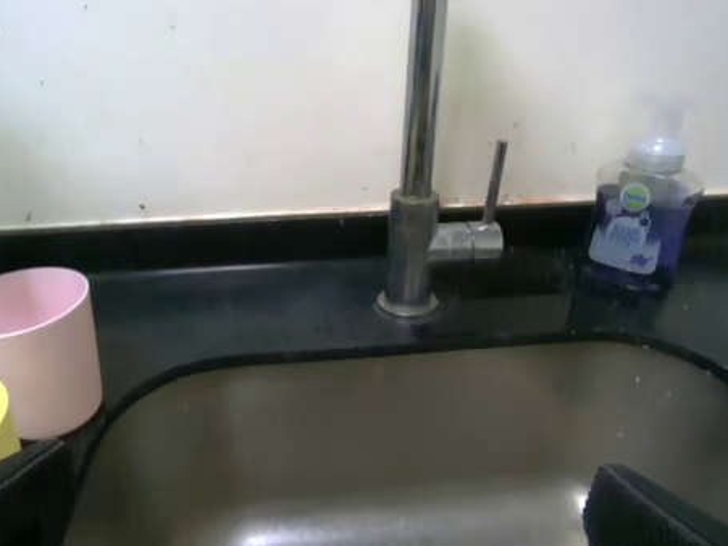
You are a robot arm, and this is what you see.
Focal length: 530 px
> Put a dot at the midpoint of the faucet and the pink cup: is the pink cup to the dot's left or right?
left
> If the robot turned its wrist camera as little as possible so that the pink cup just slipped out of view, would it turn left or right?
right
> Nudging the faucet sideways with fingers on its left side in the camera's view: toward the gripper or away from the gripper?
away from the gripper
